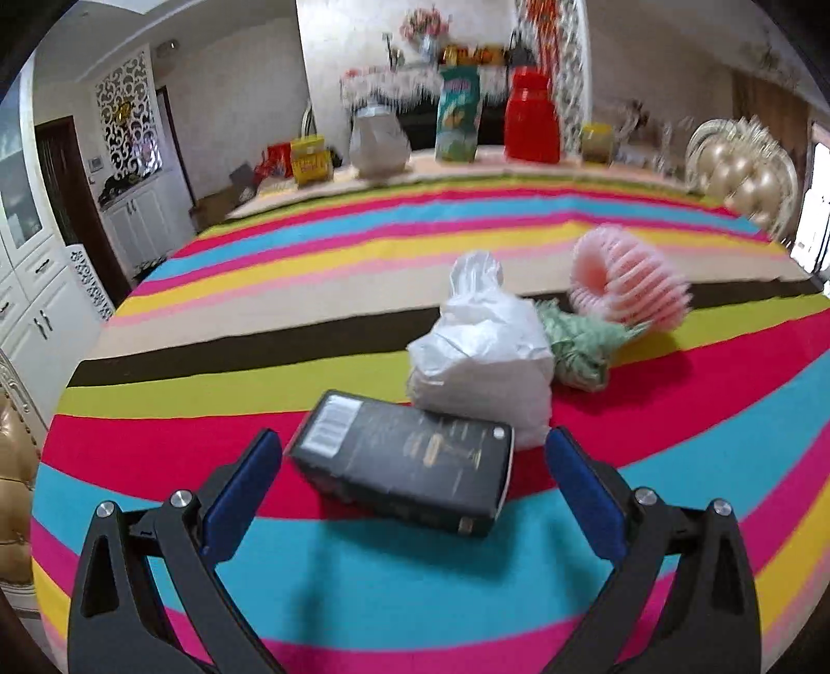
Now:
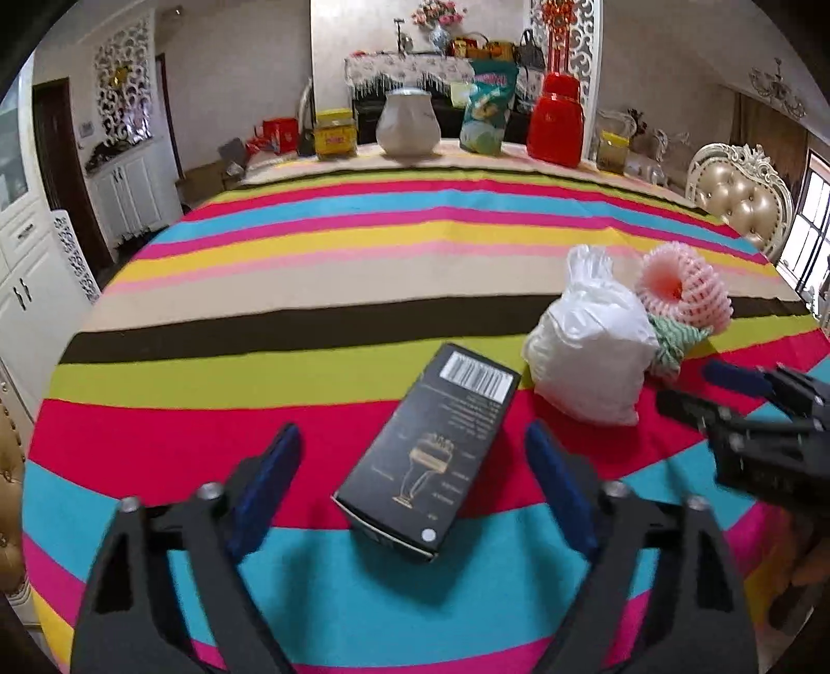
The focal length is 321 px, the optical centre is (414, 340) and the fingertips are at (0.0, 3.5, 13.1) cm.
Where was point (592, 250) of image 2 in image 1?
[477, 259]
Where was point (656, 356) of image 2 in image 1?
[562, 366]
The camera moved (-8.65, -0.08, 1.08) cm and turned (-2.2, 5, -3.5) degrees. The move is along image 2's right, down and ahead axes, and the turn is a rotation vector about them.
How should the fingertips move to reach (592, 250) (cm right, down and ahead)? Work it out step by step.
Match in image 1: (477, 259)
Lens distortion: too large to triangulate
Depth by eye ≈ 18.3 cm
Right of the camera ≈ 11.8 cm
Down from the camera ≈ -6.0 cm
From the fingertips = (right, down, depth) - fingertips = (11.8, -6.0, 18.3) - (0.0, 3.5, 13.1) = (11.8, -9.5, 5.2) cm
If I closed now, would that point be between the fingertips? no
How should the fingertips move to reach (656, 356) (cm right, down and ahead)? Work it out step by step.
Match in image 1: (562, 366)
Lens distortion: too large to triangulate
Depth by eye ≈ 16.2 cm
Right of the camera ≈ 15.5 cm
Down from the camera ≈ 1.0 cm
From the fingertips = (right, down, depth) - fingertips = (15.5, 1.0, 16.2) - (0.0, 3.5, 13.1) = (15.5, -2.5, 3.1) cm
If I closed now, would that point be between the fingertips? no
